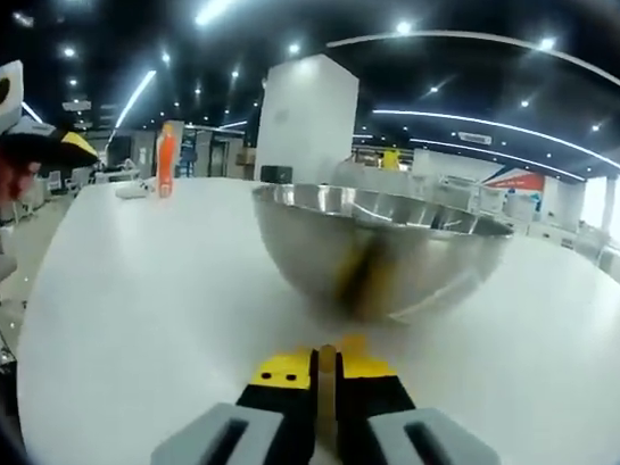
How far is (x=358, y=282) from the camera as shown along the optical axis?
0.358 ft

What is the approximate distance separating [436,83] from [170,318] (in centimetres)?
456.4

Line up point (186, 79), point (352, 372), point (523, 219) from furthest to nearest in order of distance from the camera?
point (186, 79) > point (523, 219) > point (352, 372)

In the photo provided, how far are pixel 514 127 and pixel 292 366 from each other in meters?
5.981

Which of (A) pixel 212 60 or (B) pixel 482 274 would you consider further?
(A) pixel 212 60

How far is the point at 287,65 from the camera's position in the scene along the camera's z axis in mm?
2975

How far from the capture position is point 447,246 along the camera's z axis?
3.46 inches

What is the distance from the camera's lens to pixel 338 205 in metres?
0.240

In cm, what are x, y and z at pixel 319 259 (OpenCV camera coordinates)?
(0.4, 1.3, 11.5)

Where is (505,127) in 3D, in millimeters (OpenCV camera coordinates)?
(4275, -2370, 3622)

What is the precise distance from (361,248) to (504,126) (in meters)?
5.921

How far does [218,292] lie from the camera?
0.659ft

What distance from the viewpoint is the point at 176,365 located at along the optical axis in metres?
0.111

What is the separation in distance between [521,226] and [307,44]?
351.3 centimetres

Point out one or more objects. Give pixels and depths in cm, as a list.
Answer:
- white table [133,291]: 17.3 cm
- thin orange-yellow candy [325,373]: 11.1 cm
- bowl [382,251]: 9.6 cm

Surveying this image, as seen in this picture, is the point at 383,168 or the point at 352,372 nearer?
the point at 352,372

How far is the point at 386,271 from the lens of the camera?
10.0cm

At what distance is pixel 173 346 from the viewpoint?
12.6 cm
